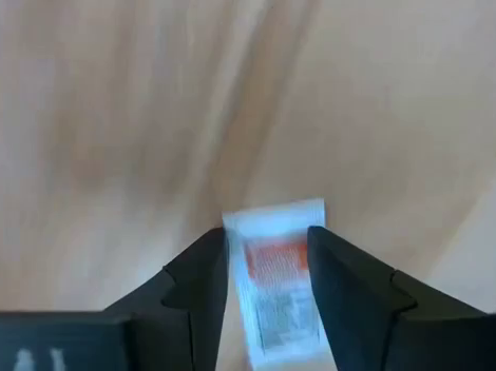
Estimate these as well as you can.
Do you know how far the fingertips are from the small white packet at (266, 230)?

10 millimeters.

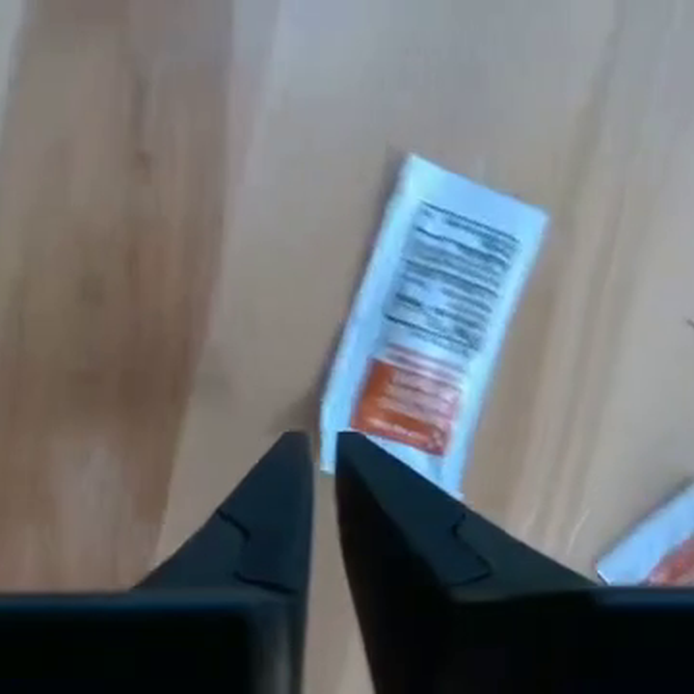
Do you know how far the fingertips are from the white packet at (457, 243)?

54 millimeters.

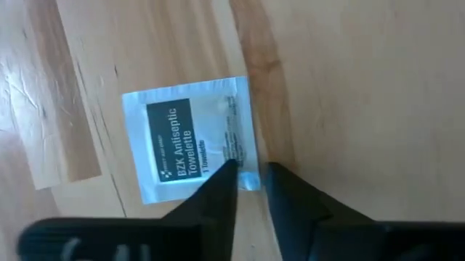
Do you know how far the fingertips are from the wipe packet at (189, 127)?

37 millimeters.

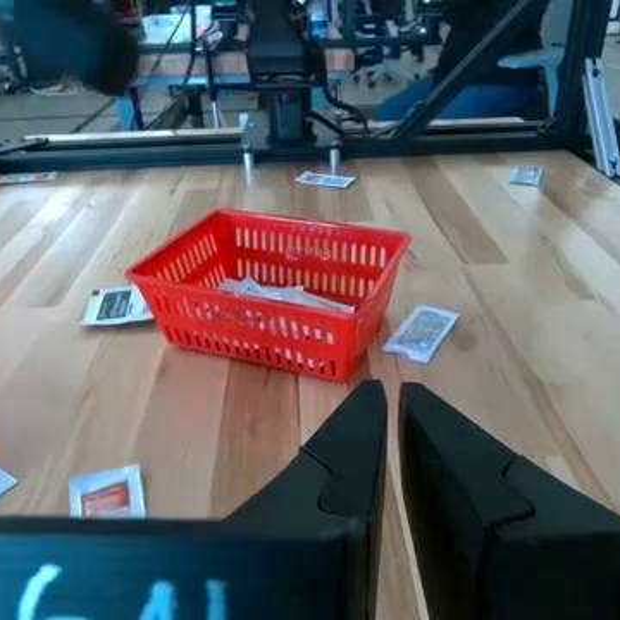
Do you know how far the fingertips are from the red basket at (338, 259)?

302 millimeters.

